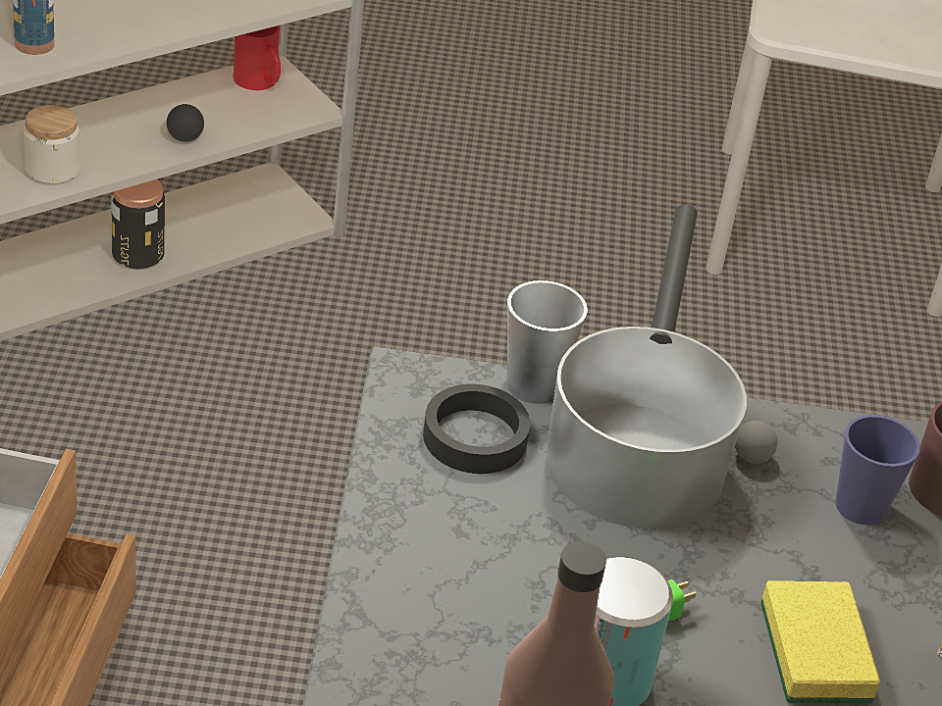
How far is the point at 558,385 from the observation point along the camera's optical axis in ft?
5.722

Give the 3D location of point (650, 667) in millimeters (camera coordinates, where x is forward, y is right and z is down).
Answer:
(1562, 141, 248)

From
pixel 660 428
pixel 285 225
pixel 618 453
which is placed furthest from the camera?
pixel 285 225

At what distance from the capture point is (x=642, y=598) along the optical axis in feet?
5.036

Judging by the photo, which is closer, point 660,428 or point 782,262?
point 660,428

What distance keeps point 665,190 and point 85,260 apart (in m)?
1.044

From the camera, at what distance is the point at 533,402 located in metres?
1.867

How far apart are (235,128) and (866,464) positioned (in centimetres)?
163.5

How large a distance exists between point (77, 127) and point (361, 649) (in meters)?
1.541

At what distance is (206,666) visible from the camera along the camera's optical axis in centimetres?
258.6

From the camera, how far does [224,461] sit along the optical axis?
2.886 metres

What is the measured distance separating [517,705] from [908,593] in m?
0.515

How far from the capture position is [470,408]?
1.849m

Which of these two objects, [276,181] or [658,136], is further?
[658,136]

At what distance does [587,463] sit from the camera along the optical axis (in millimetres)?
1729

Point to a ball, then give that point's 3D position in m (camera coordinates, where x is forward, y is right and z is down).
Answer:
(757, 442), at (1.809, 0.262, 0.082)

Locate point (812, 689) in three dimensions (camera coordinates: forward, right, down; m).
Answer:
(1.605, 0.277, 0.273)

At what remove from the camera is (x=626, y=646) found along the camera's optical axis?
153.1cm
